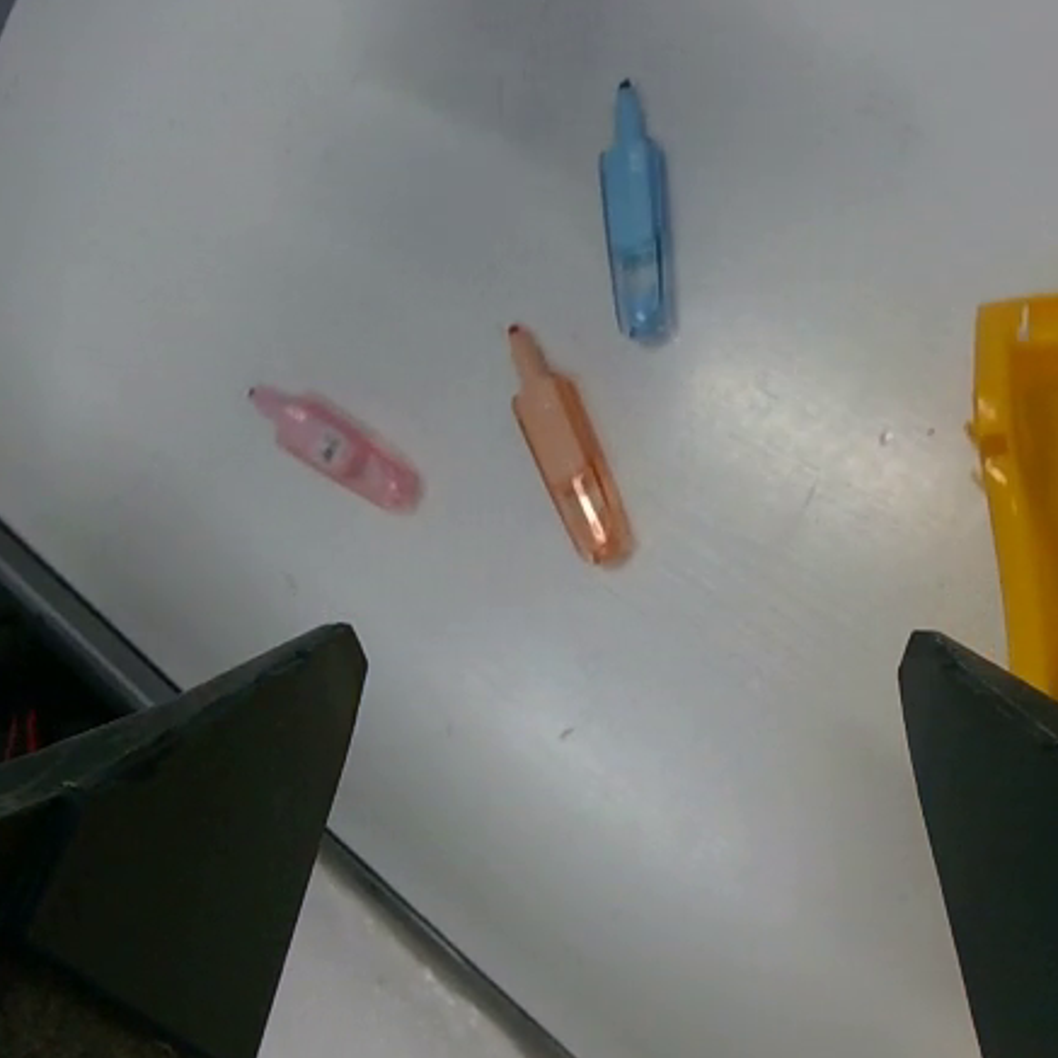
Q: Estimate how far from the lens the pink highlighter is.
A: About 44.8 centimetres
Q: Looking at this photo, what's the depth of the tiny blue-capped bottle @ (633,177)?
A: About 38.9 centimetres
Q: Give your best guess for how wide the tiny blue-capped bottle @ (633,177) is.
A: About 2.7 centimetres
Q: Wider than 1.5 centimetres? I mean the pink highlighter.
A: Yes
